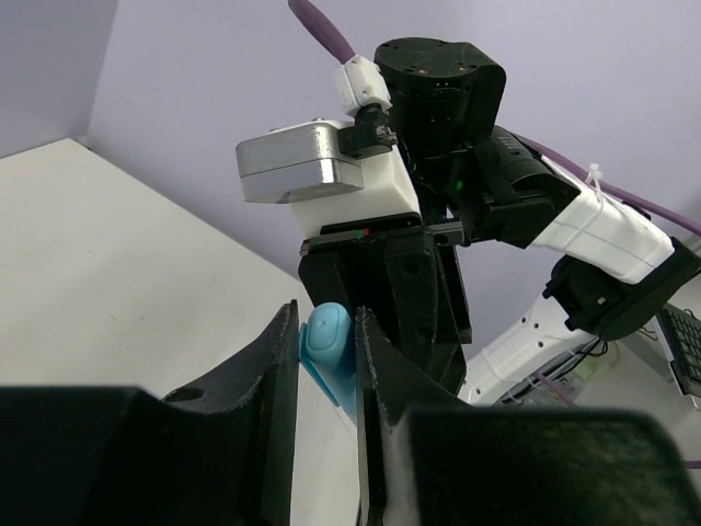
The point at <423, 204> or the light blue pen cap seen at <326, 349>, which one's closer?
The light blue pen cap seen at <326, 349>.
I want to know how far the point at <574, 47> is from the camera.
Around 62.5 centimetres.
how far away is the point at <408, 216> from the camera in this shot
Around 19.7 centimetres.
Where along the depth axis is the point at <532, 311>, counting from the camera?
Around 51.4 centimetres.
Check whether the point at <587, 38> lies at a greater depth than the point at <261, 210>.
No.
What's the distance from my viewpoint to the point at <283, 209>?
Around 82.4 centimetres.
